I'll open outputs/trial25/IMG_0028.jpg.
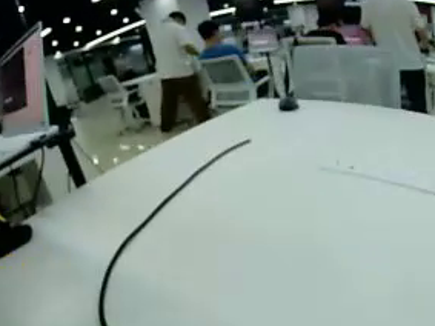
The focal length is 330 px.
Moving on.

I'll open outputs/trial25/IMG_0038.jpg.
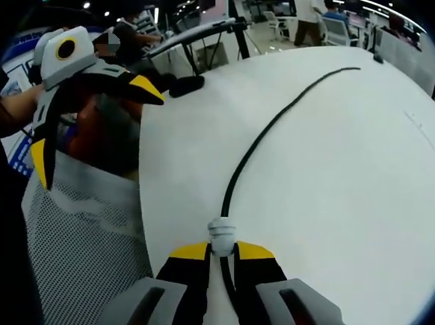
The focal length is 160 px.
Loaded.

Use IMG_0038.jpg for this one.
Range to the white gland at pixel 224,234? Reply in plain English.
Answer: 11.4 centimeters from the camera.
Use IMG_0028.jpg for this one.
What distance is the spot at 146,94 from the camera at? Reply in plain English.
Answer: I'd say 421.4 centimeters.
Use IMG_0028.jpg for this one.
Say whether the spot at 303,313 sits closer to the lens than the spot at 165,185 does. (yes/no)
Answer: yes
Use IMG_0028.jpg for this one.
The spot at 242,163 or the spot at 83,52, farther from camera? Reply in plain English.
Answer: It's the spot at 83,52.
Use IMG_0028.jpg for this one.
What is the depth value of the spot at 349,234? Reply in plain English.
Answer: Somewhere near 37.3 centimeters.
